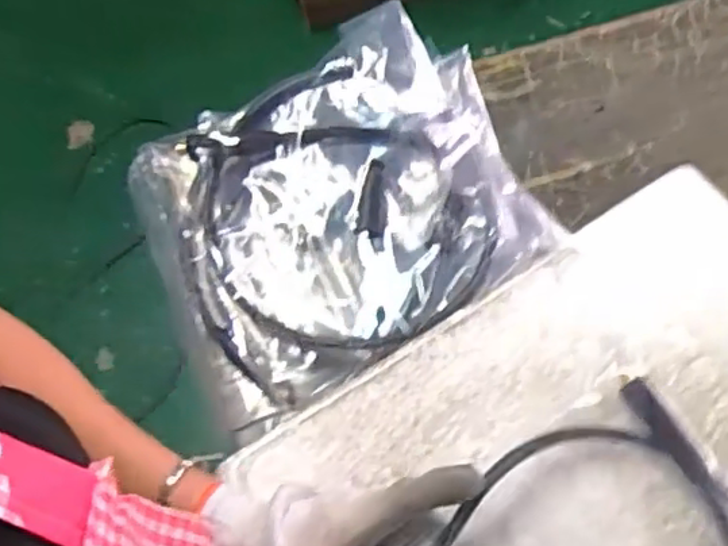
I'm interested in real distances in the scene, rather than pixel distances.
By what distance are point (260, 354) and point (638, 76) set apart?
403 millimetres

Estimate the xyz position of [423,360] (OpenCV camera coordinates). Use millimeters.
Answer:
(41, 60, 521)

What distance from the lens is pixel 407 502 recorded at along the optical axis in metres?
0.417

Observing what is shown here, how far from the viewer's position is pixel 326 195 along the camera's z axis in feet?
2.003

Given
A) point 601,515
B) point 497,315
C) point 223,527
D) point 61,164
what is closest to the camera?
point 223,527

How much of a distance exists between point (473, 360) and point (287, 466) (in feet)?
0.470

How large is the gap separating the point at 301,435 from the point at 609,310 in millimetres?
229

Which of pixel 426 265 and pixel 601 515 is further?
pixel 426 265

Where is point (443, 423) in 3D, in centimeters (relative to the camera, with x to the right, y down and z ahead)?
(5.4, 10.1, 50.6)

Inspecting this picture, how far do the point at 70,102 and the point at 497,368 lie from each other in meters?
1.342

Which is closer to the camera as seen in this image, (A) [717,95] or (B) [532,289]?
(B) [532,289]

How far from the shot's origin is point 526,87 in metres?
0.665

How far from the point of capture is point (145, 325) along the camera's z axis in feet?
4.869

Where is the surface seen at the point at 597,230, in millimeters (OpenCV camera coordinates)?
(169, -31, 546)

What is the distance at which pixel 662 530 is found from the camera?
1.519ft

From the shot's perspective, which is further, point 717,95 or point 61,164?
point 61,164

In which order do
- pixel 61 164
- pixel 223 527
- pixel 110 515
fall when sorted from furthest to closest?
1. pixel 61 164
2. pixel 223 527
3. pixel 110 515

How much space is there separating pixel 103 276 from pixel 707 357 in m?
1.230

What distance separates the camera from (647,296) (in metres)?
0.524

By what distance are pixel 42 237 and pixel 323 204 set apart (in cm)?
107.4

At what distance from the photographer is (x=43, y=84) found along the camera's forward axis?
163.3 centimetres

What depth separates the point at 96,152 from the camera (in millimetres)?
1568

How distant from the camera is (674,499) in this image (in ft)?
1.546
